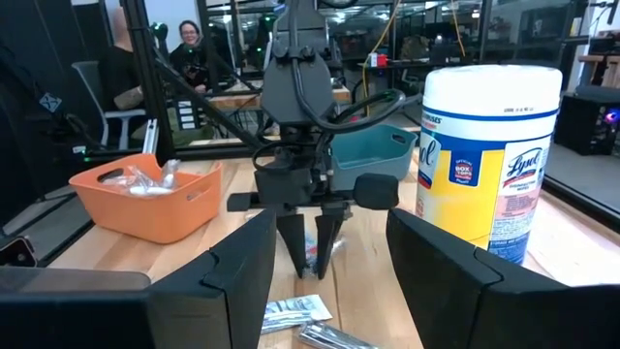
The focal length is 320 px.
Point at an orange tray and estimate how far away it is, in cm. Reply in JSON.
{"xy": [158, 218], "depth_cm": 40.2}
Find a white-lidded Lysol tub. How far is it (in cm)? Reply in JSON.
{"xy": [491, 103], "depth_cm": 23.2}
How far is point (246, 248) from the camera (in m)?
0.075
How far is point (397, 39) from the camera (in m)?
3.866
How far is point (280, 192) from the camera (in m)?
0.282
